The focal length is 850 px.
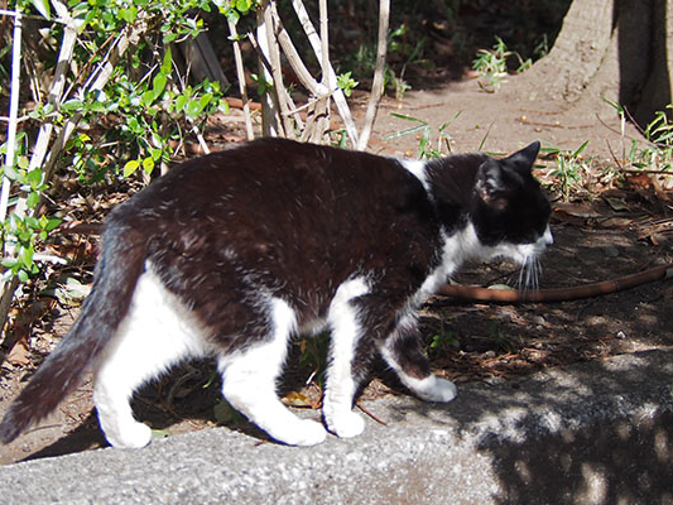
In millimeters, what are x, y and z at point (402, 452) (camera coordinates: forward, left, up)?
(2749, -212, -646)

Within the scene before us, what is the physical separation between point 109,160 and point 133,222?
1.55 metres

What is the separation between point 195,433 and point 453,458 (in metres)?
0.86

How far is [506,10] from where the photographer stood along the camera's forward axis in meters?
9.39

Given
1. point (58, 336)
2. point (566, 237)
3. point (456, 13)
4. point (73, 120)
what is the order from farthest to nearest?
1. point (456, 13)
2. point (566, 237)
3. point (58, 336)
4. point (73, 120)

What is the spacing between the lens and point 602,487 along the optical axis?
9.92 feet

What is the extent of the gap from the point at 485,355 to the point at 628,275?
1.02 meters

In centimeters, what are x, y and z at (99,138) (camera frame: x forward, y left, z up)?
(445, 124, 60)

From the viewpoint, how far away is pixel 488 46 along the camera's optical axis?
8.46 m

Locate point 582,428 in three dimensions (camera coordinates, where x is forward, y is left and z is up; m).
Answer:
(2.93, -0.85, -0.61)

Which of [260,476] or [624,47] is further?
[624,47]

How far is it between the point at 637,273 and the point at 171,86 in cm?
240

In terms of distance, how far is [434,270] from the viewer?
311 cm

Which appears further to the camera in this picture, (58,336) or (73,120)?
(58,336)

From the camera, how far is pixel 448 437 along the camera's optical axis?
2801 mm

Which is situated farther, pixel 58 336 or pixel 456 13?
pixel 456 13

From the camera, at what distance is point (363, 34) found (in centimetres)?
848

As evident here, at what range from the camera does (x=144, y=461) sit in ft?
8.62

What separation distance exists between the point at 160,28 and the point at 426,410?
5.75 ft

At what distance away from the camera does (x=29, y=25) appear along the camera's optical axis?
170 inches

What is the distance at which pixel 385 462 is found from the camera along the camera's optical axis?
8.91 ft

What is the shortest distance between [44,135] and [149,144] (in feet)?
2.28

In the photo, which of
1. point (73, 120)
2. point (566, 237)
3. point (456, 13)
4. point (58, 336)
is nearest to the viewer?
point (73, 120)
